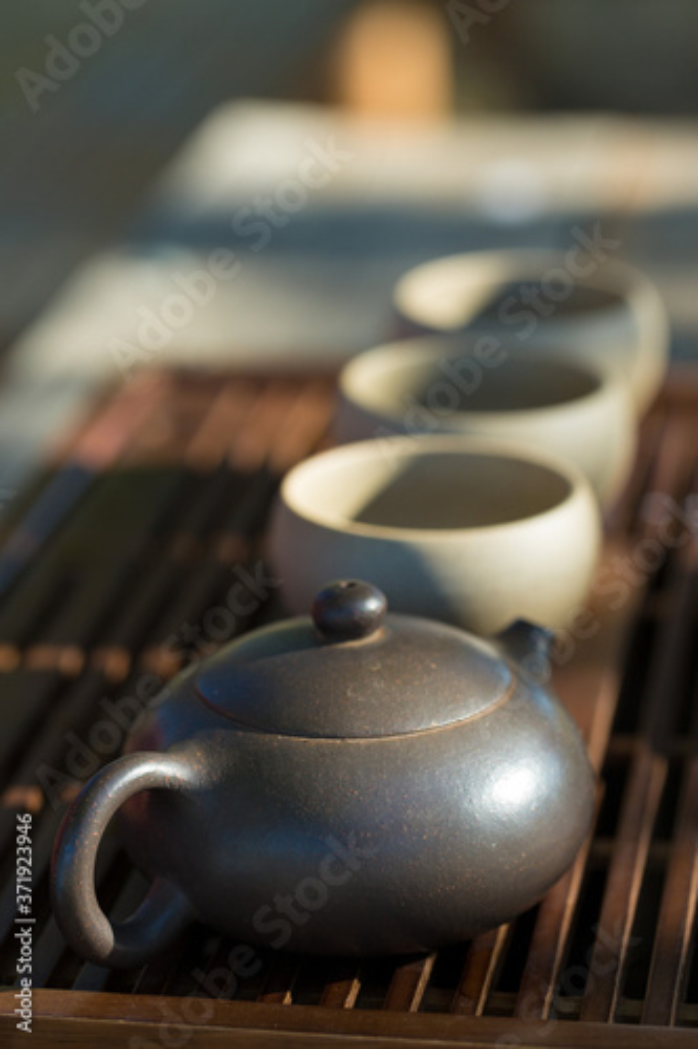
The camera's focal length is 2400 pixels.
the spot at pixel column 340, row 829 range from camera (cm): 51.7
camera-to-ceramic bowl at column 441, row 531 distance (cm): 62.6
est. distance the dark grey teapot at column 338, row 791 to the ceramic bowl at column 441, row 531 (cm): 12.4
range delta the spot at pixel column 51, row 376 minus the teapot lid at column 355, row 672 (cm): 40.4
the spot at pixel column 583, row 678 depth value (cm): 64.1
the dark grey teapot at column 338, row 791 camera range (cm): 51.9
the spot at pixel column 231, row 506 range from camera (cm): 76.5
